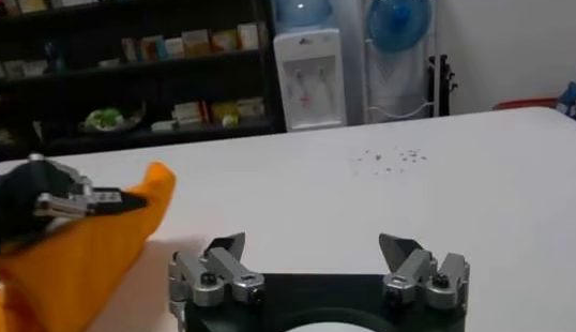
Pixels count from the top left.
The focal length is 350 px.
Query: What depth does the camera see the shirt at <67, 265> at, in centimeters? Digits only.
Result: 29.5
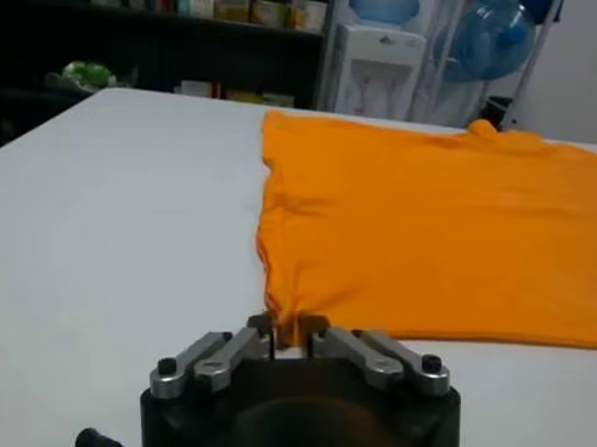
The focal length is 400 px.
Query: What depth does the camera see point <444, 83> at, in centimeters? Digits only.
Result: 194.7
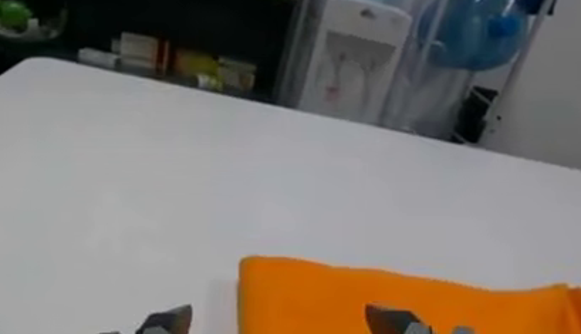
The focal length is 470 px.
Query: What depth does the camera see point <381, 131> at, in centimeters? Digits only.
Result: 65.9
